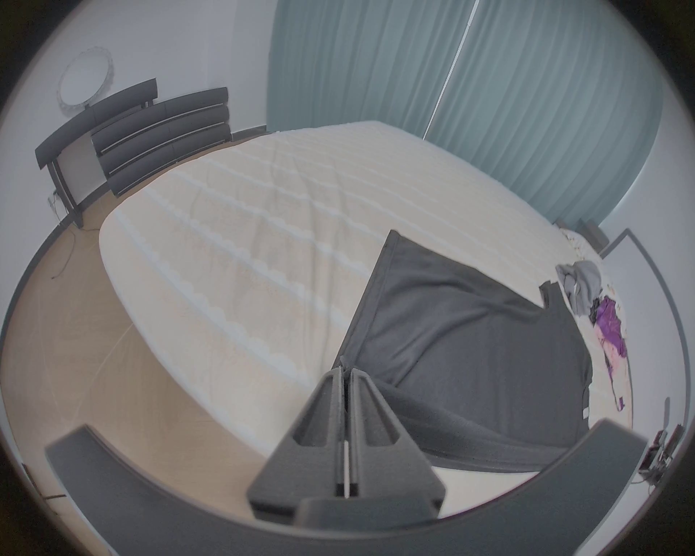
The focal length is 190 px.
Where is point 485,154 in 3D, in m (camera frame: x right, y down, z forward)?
(0.997, -0.891, 0.999)

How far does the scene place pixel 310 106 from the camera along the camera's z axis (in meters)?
1.38

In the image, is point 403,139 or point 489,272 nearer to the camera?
point 489,272

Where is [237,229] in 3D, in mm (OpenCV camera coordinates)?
(-156, -70, 241)

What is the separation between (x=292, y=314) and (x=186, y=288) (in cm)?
13.2

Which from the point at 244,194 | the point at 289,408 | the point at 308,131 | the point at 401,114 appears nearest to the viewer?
the point at 289,408

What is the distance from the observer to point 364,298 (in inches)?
8.77

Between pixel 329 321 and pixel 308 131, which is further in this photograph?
pixel 308 131

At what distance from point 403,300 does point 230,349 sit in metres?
0.20

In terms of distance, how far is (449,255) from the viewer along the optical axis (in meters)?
0.31

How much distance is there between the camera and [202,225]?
23.2 centimetres

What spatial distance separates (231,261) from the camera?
0.21 m

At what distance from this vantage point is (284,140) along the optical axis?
0.48m

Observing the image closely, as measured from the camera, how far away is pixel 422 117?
3.505ft

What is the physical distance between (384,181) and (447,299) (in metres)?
0.32

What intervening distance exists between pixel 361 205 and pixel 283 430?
1.139ft

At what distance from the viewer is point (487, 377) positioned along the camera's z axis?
18.6 centimetres

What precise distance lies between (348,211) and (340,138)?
475mm

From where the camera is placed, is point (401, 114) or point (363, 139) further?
point (401, 114)

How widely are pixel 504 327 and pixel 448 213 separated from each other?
0.28 meters

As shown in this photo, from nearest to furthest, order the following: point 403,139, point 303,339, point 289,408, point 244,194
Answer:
point 289,408
point 303,339
point 244,194
point 403,139

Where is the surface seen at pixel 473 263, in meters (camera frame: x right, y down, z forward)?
(0.239, -0.028, 0.312)

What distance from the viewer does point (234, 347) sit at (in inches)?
6.30
